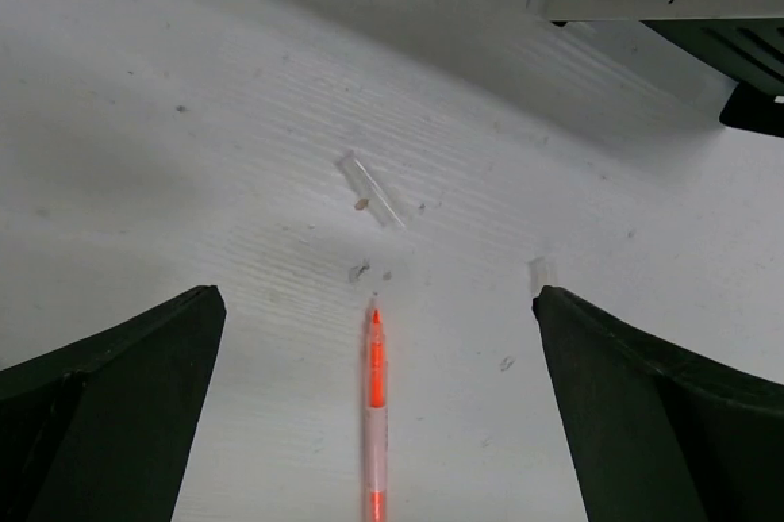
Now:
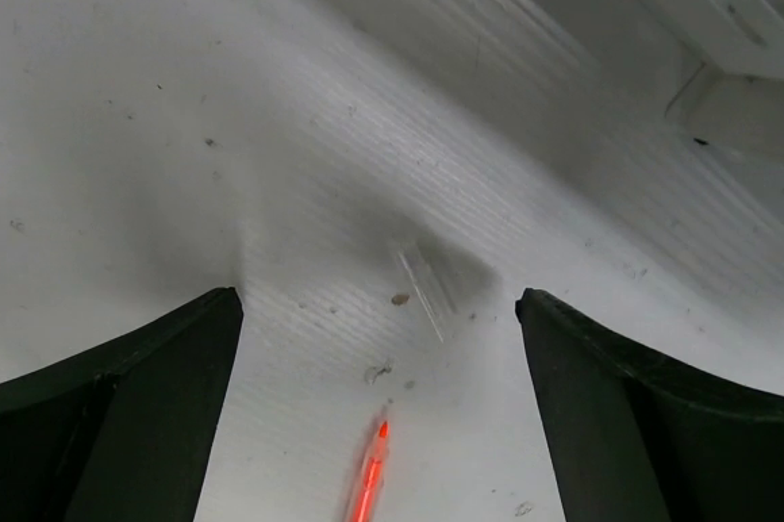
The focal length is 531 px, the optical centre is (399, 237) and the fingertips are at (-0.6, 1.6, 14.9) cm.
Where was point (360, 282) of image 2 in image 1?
[325, 198]
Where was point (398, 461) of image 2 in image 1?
[394, 342]
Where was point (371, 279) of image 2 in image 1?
[333, 193]
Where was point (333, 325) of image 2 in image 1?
[313, 239]
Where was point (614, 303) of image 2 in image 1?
[530, 171]
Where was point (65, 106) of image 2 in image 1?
[58, 104]
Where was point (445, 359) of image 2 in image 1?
[410, 247]
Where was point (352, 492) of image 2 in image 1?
[364, 376]
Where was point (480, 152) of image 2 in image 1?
[392, 70]
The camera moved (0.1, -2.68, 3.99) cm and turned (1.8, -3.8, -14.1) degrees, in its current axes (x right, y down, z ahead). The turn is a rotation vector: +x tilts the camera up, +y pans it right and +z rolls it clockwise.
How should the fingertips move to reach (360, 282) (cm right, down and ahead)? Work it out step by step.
In image 1: (325, 198)
Lens distortion: small
Without the rotation = (325, 198) rotated by (-1.8, 3.8, 14.1) degrees = (370, 202)
Shift in y = 202 - 282 = -80 px
Pixels from centre = 202 - 237 = -35 px
Depth = (focal length * move down - pixels from centre * move ahead) / shift = (531 * (-2.68) - (-35) * 3.99) / (-80) = (-1423.08 - (-139.65)) / (-80) = -1283.43 / (-80) = 16.0 cm
Right of the camera = (x - centre x) * depth / focal length = (360 - 399) * 16.0 / 531 = -1.2 cm
Down from the camera = (y - centre y) * depth / focal length = (282 - 237) * 16.0 / 531 = 1.4 cm
Offset = (right, down, depth) - fingertips = (-1.2, 1.4, 16.0) - (-0.6, 1.6, 14.9) = (-0.6, -0.2, 1.1) cm
If I closed now, would that point be between the fingertips? maybe
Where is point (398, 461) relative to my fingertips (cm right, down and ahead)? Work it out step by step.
In image 1: (394, 342)
Lens distortion: small
Without the rotation = (394, 342) rotated by (-1.8, 3.8, 14.1) degrees = (401, 359)
Shift in y = 359 - 461 = -102 px
Pixels from centre = 359 - 237 = 122 px
Depth = (focal length * move down - pixels from centre * move ahead) / shift = (531 * (-2.68) - 122 * 3.99) / (-102) = (-1423.08 - 486.78) / (-102) = -1909.86 / (-102) = 18.7 cm
Right of the camera = (x - centre x) * depth / focal length = (398 - 399) * 18.7 / 531 = 0.0 cm
Down from the camera = (y - centre y) * depth / focal length = (461 - 237) * 18.7 / 531 = 7.9 cm
Offset = (right, down, depth) - fingertips = (0.0, 7.9, 18.7) - (-0.6, 1.6, 14.9) = (0.6, 6.3, 3.8) cm
If I closed now, would that point be between the fingertips? no
